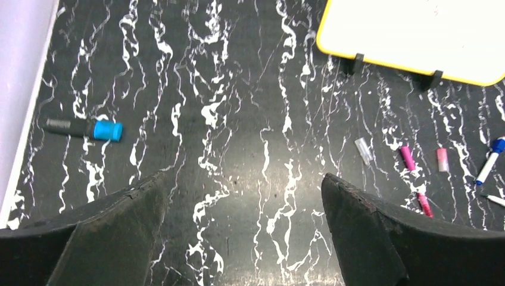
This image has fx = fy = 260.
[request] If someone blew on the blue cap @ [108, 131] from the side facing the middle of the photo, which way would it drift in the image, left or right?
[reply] left
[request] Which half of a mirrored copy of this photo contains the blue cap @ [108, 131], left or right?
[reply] right
